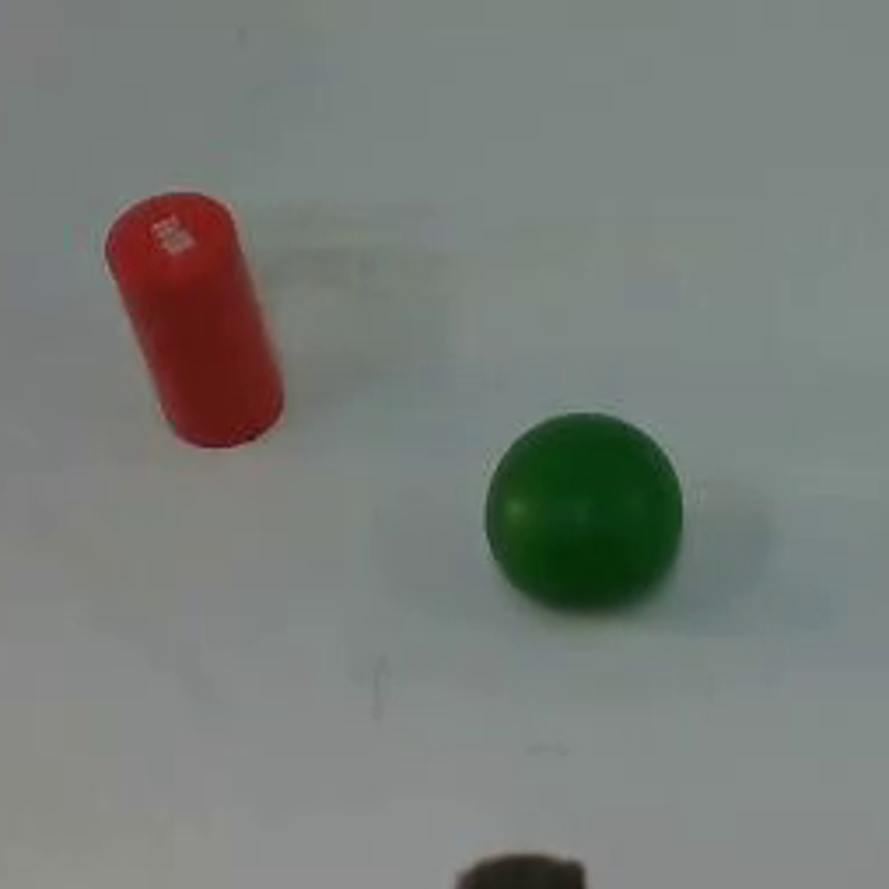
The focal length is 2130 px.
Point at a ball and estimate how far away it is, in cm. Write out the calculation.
Position in the image: (582, 502)
Endpoints: (484, 511), (680, 511)
Span in pixels = 680 - 484 = 196 px
Physical span ~ 4.2 cm
Distance from the camera = focal length * physical span / span in pixels = 2130 * 4.2 / 196 = 45.6 cm
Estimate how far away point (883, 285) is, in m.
0.537
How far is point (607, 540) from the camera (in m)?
0.453
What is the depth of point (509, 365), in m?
0.524
